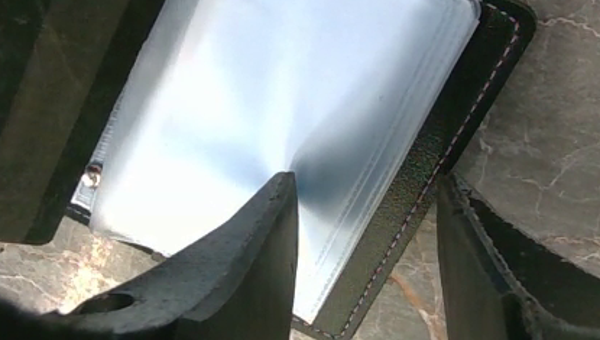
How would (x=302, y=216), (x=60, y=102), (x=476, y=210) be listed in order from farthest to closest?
(x=302, y=216) > (x=60, y=102) > (x=476, y=210)

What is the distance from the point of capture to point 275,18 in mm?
138

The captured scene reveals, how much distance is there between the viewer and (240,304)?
84 mm

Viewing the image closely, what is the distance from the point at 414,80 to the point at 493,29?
2.1 centimetres

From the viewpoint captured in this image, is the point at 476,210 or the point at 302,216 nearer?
the point at 476,210

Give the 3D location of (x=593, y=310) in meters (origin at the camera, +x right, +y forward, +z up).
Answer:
(0.033, 0.068, -0.016)

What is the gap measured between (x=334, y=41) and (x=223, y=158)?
4.1 centimetres

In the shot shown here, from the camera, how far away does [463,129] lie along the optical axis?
14.1 centimetres

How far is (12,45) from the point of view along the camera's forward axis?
12.6 cm

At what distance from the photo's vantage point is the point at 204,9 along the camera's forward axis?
14.1 centimetres

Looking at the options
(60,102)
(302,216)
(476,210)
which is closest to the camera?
(476,210)

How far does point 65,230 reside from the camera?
0.603 ft

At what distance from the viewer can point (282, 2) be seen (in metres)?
0.14

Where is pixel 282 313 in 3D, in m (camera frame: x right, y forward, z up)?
(-0.003, 0.118, -0.026)

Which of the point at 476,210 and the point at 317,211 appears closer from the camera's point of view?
the point at 476,210

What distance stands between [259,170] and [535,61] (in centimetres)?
7.0

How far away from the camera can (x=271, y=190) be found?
13.2 centimetres

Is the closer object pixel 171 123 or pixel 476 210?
pixel 476 210

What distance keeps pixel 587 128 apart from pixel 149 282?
0.10m

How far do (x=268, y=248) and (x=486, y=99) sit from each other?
6.5 cm

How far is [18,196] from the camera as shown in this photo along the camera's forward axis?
147mm

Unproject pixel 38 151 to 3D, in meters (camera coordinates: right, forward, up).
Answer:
(-0.056, 0.142, 0.004)
